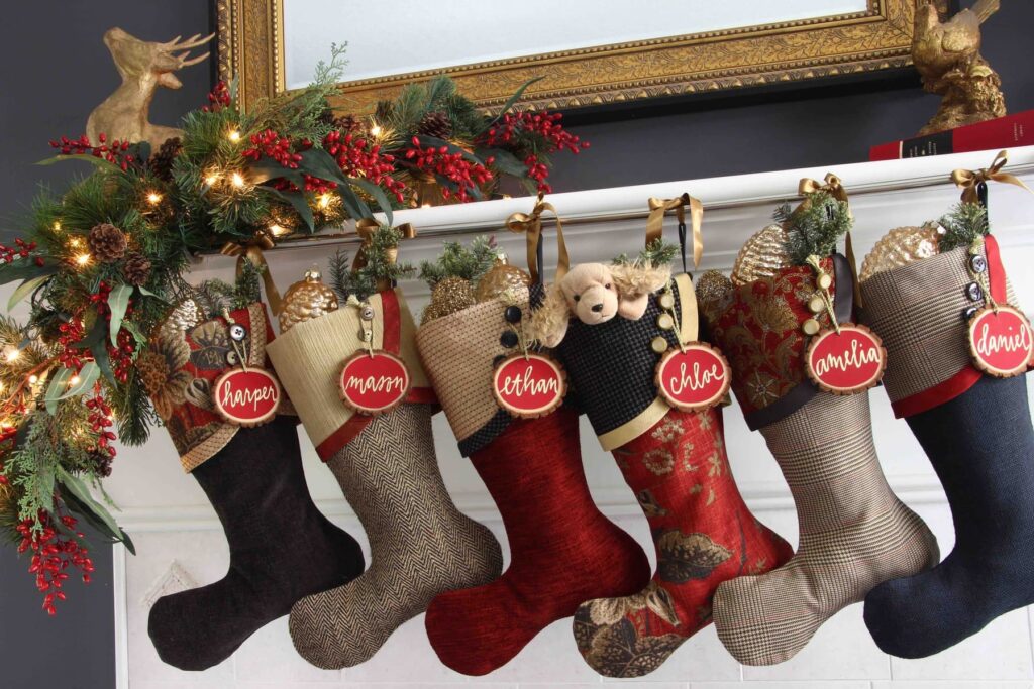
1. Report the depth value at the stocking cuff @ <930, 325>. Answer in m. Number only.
1.32
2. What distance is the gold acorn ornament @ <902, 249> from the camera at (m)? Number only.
1.36
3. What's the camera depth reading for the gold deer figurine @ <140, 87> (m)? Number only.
1.73
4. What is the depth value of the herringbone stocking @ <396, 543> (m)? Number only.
1.45
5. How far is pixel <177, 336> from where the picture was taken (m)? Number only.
1.47
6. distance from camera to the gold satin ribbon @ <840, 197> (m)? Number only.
1.39
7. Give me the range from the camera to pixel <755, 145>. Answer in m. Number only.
1.78
